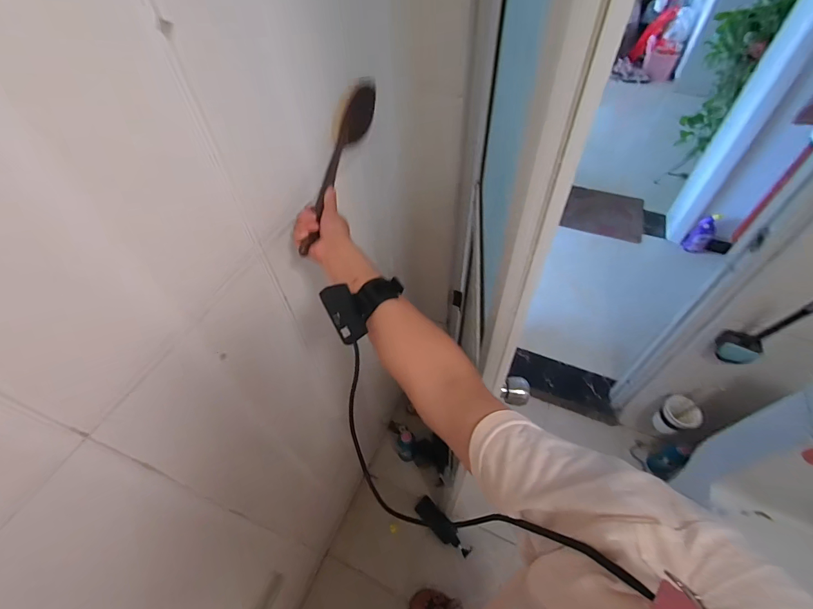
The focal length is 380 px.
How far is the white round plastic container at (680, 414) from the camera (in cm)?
133.4
